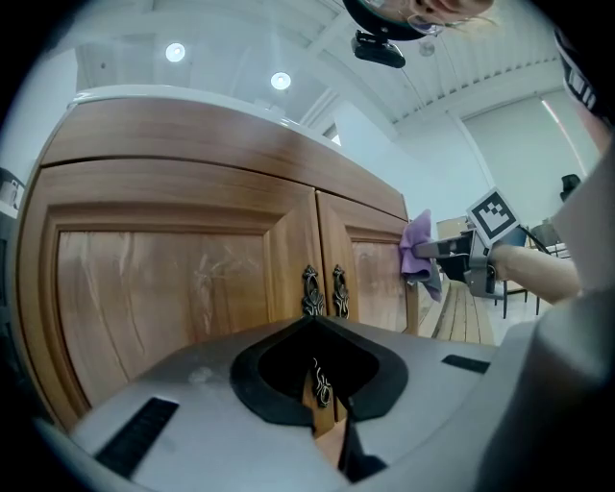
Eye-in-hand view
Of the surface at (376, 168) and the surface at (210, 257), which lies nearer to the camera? The surface at (210, 257) is nearer the lens.
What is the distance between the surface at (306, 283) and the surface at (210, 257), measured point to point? About 7cm.
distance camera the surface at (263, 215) Looks like 11cm.
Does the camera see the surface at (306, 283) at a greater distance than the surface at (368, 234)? nope
